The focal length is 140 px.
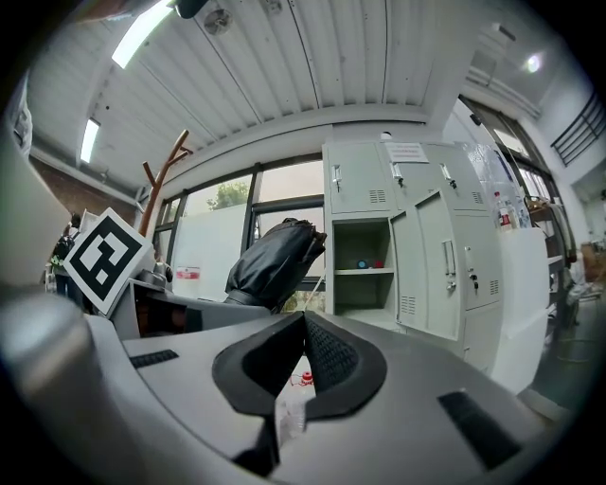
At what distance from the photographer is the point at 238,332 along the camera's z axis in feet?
0.23

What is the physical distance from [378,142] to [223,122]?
6.171 ft

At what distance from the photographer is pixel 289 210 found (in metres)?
1.56

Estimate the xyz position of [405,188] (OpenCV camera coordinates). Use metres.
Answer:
(0.463, -0.243, 0.550)

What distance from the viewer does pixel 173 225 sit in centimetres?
211.3

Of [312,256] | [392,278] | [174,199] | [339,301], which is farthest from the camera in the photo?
[174,199]

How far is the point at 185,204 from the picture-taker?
7.438 feet

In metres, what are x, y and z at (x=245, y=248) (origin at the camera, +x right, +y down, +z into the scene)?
(-0.642, 0.081, 1.504)

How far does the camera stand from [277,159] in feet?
5.78

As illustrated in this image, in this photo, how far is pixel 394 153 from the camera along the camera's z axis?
599 mm

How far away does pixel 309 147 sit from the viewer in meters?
1.56

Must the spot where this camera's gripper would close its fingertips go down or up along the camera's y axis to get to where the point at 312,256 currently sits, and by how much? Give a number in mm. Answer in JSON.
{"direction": "up", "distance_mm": 35}

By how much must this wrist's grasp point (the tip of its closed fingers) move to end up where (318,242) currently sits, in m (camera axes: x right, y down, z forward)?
(0.025, -0.052, 0.068)

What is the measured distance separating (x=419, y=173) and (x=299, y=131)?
1.38 meters

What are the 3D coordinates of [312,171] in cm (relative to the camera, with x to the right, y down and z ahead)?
(10.3, -81.4, 158.0)

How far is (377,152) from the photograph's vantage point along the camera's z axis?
0.62 meters

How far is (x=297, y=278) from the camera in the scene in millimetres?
168

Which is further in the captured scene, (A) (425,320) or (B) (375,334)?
(A) (425,320)

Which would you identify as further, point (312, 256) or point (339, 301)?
point (339, 301)

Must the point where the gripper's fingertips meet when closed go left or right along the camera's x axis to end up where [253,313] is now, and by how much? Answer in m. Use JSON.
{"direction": "left", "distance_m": 0.040}

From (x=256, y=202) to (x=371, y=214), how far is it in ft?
4.75

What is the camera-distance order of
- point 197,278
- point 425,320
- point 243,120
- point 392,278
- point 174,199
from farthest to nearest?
point 174,199 > point 243,120 > point 197,278 > point 392,278 > point 425,320

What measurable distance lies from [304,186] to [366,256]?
3.475ft

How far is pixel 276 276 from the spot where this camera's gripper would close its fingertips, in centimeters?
5.0

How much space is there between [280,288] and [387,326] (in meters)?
0.53

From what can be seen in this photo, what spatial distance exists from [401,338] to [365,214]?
58.1 cm

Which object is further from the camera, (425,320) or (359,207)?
(359,207)
